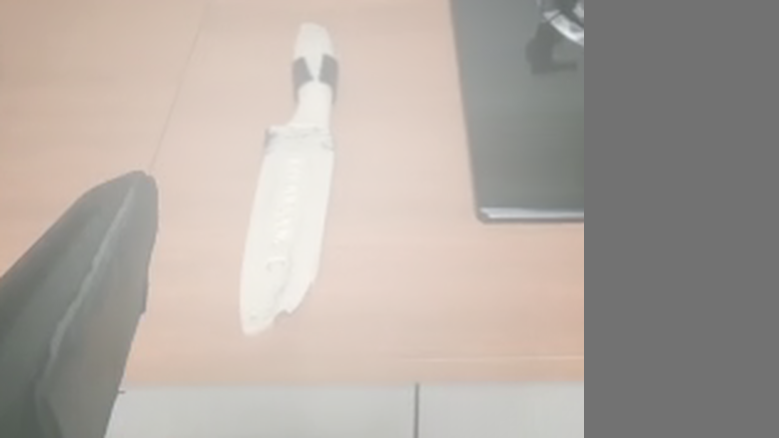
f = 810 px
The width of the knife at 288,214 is 37 mm.
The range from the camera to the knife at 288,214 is 416 mm.
